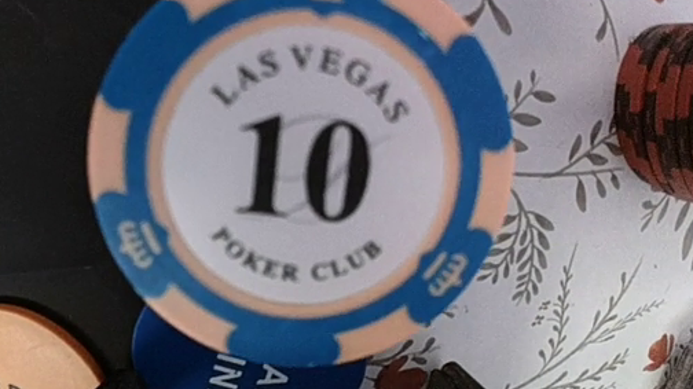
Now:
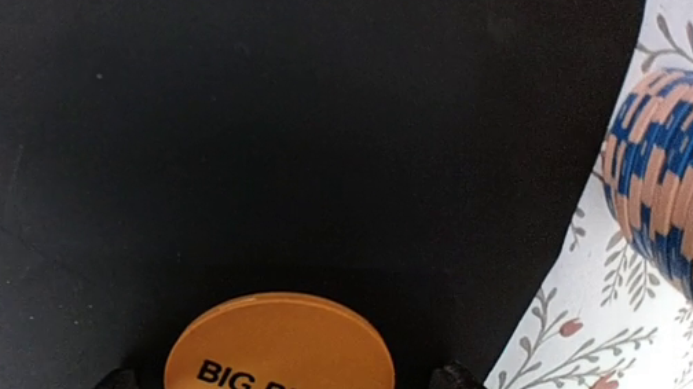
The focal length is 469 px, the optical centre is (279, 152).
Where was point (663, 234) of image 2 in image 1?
on the gripper
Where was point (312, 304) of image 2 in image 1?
[5, 310]
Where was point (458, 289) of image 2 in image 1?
[119, 287]
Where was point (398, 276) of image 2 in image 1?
[60, 280]
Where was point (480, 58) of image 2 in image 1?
[55, 71]
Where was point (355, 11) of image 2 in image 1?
out of view
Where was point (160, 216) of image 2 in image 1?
out of view
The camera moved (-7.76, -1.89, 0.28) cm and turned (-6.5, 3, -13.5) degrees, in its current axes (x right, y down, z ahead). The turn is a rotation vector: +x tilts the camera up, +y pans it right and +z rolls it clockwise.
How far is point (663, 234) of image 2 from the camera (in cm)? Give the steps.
Match in image 1: it moves with the camera, so can't triangulate
Depth by eye ≈ 5.8 cm
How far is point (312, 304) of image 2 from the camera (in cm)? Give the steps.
Match in image 1: (5, 310)
Lens distortion: too large to triangulate
Depth by eye ≈ 8.5 cm
